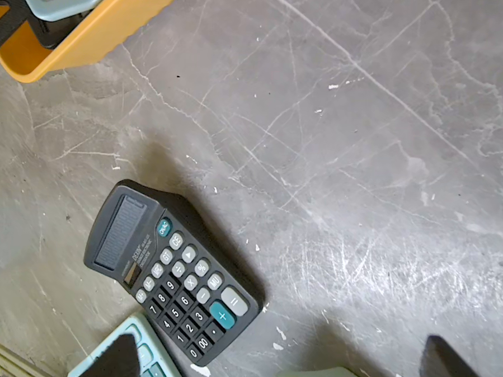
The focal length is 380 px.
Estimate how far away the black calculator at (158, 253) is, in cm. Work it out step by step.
True size ≈ 14.8 cm
Endpoints: (104, 203), (242, 330)
Size in pixels = √((242 − 104)² + (330 − 203)²) = 188 px
Depth = focal length × true size ÷ size in pixels = 380 × 14.8 ÷ 188 = 29.9 cm
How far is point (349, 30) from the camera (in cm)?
21.6
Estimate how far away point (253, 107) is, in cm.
26.5
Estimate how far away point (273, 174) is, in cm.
26.8
